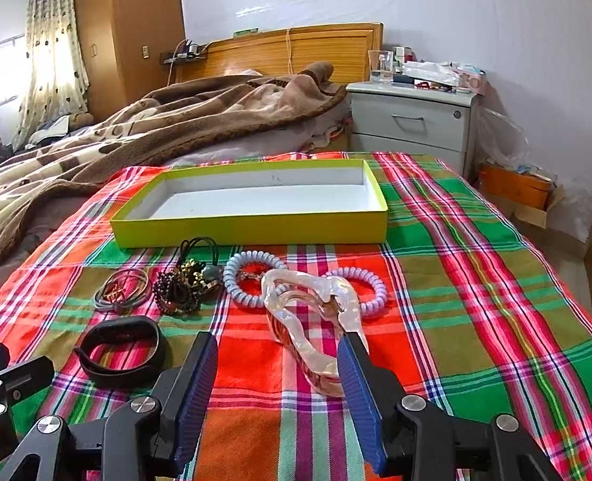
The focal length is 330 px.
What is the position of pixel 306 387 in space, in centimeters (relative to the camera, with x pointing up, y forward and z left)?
(-8.4, 17.6, -0.7)

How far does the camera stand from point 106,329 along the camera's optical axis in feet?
0.654

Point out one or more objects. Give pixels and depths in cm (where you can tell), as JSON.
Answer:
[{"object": "pale blue coil tie", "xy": [245, 277]}, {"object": "yellow-green box", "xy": [251, 224], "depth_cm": 29.5}, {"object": "black wristband", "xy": [123, 348], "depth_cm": 20.1}, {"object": "grey nightstand", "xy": [412, 120], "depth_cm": 91.0}]

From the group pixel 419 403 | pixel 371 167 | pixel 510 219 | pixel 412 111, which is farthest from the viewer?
pixel 510 219

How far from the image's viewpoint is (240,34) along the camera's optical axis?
5.344ft

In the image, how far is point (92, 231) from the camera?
0.357 m

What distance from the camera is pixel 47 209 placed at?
496 millimetres

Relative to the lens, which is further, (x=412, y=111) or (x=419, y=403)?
(x=412, y=111)

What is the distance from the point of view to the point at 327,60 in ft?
4.414

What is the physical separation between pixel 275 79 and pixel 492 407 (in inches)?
52.17

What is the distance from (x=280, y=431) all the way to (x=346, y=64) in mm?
1470

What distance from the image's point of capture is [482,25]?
97.8 centimetres

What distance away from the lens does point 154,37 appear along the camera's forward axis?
1.763m

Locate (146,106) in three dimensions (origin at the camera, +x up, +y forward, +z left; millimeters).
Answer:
(644, 1339, 692)

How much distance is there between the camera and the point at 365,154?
528mm

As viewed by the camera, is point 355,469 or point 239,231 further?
point 239,231

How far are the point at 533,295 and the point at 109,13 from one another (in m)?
2.418

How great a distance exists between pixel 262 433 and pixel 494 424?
121 millimetres
